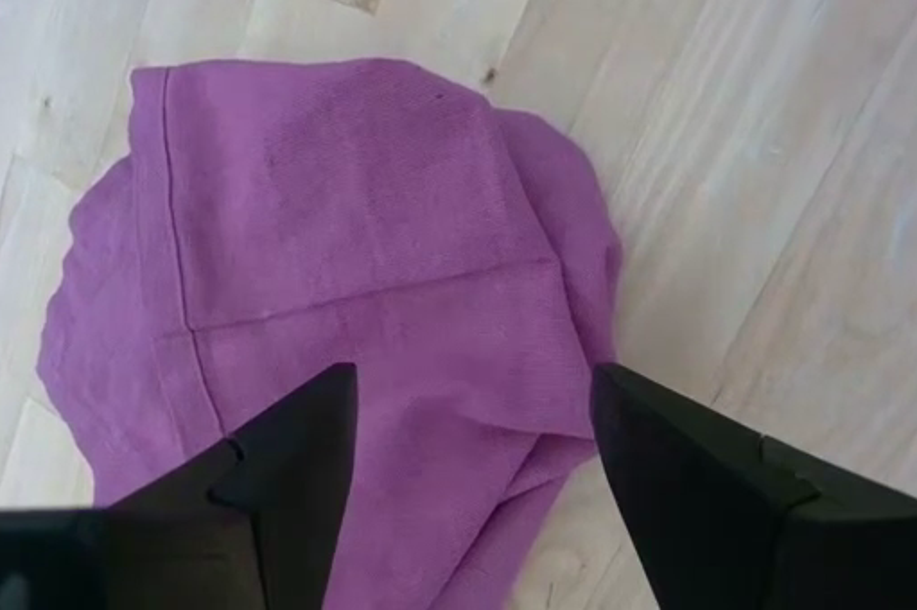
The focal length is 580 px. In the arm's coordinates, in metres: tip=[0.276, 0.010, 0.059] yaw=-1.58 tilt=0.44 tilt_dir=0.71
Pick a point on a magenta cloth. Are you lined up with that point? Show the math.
Magenta cloth: at (370, 270)
Where the gripper would land: (518, 360)
Error right in the image ≈ -0.041 m
Error up in the image ≈ 0.025 m
Image right, in the arm's axes = (cos(yaw), sin(yaw)) = (cos(-1.58), sin(-1.58)) = (-0.009, -1.000)
Image up, in the arm's axes = (-sin(yaw), cos(yaw)) = (1.000, -0.009)
Move = error right × image right + error up × image up = -0.041 × (-0.009, -1.000) + 0.025 × (1.000, -0.009) = (0.025, 0.041) m
Goal = tip + move = (0.276, 0.010) + (0.025, 0.041) = (0.301, 0.051) m
Length of the move = √(0.025² + 0.041²) = 0.048 m
Lined up (within 0.02 m)? 0.048 ≥ 0.02, so no
